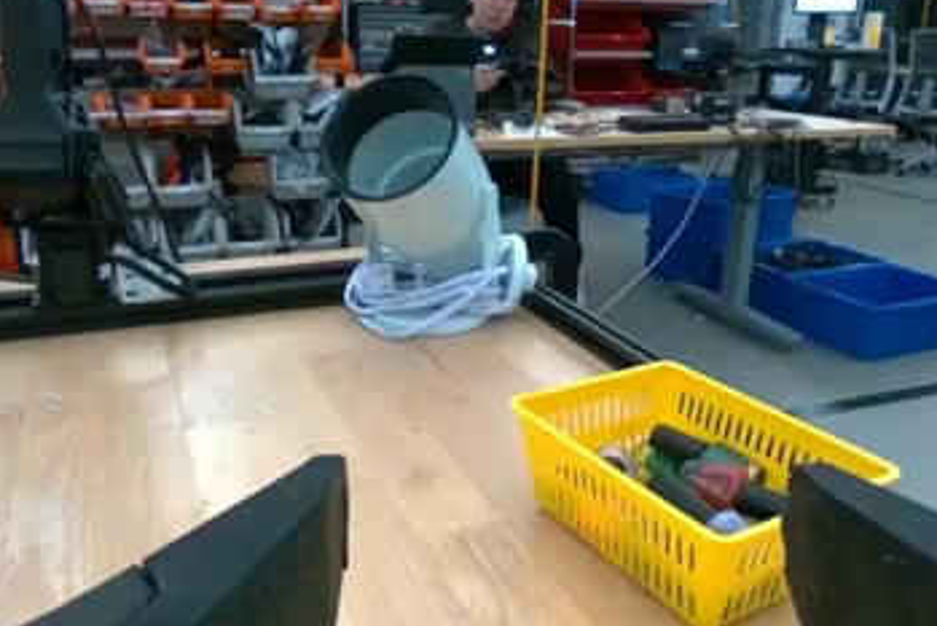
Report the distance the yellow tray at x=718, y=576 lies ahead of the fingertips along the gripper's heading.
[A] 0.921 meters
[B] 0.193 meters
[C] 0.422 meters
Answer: B
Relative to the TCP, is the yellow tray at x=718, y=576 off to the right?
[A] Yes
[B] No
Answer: A
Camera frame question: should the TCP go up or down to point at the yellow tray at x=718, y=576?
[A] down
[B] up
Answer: A
